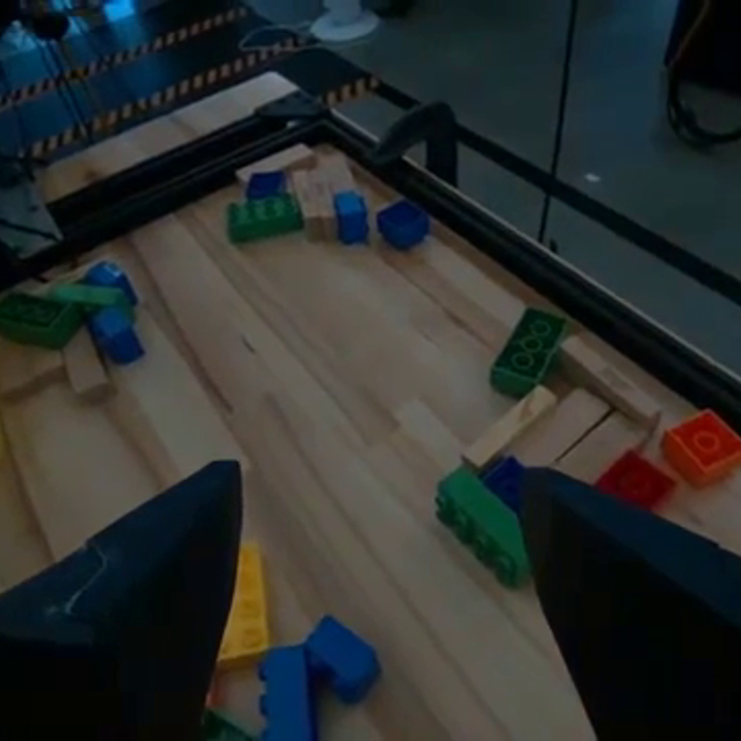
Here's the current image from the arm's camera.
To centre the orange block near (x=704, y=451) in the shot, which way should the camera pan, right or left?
Right
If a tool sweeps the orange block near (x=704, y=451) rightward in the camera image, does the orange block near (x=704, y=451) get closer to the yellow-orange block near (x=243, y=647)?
No
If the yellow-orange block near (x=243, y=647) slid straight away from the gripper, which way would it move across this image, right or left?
Left
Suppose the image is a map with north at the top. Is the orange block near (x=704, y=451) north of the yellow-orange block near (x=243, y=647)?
Yes
